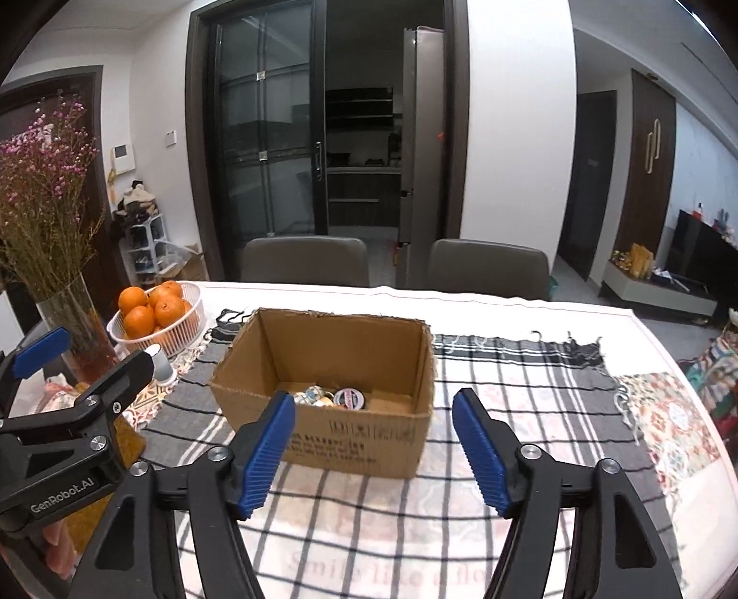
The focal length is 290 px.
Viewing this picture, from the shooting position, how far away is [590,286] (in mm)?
2375

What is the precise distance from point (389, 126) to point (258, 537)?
376.7cm

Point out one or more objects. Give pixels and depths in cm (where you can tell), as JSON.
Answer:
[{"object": "small figurine", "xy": [311, 395], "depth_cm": 39.9}, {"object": "small white bottle", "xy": [161, 364], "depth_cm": 43.0}, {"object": "open cardboard box", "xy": [349, 440], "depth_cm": 27.6}, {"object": "patterned mat", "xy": [674, 419]}, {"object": "round tin", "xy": [349, 397], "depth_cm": 41.0}]

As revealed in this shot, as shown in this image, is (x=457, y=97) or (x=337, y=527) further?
(x=457, y=97)

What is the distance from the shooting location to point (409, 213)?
5.556 ft

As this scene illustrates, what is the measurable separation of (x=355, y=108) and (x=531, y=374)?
3465 millimetres

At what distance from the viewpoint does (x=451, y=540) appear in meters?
0.241

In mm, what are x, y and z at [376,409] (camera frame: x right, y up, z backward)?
(11, -158, -404)

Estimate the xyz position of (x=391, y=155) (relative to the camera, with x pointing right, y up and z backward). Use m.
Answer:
(0.273, 1.779, -3.320)

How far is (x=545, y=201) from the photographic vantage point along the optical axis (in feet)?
4.246

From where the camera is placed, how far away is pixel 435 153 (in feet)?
4.839

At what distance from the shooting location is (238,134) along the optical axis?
4.596ft

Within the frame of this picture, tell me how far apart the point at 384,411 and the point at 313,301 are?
37.0 cm

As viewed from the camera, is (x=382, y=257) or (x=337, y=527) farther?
(x=382, y=257)

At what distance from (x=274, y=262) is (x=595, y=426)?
0.837m

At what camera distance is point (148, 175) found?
4.691 ft

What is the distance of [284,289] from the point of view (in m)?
0.754

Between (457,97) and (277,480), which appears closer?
(277,480)
